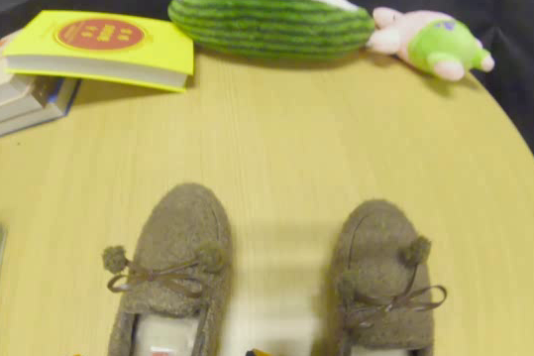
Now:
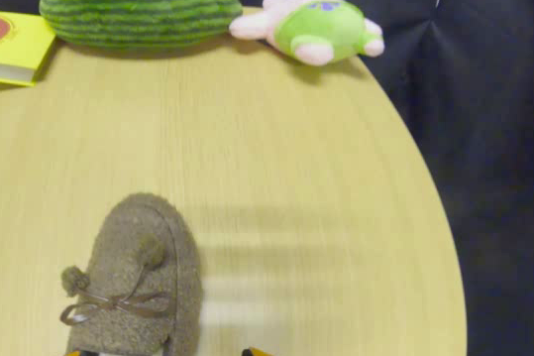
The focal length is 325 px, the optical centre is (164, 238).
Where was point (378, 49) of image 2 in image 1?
[490, 65]
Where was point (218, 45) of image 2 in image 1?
[357, 57]
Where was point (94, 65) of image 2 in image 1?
[246, 74]
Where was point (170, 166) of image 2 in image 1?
[367, 175]
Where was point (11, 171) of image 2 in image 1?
[197, 178]
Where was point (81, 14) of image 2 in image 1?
[236, 20]
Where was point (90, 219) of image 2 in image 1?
[306, 228]
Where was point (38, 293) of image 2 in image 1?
[261, 306]
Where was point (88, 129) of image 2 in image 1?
[273, 137]
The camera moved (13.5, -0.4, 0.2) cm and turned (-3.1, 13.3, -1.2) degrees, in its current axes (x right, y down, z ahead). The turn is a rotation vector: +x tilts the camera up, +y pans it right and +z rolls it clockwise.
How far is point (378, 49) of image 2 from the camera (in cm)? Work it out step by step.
In image 1: (490, 65)
Lens distortion: too large to triangulate
Estimated depth ≈ 28.7 cm
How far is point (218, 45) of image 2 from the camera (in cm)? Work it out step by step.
In image 1: (357, 57)
Lens distortion: too large to triangulate
Estimated depth ≈ 40.3 cm
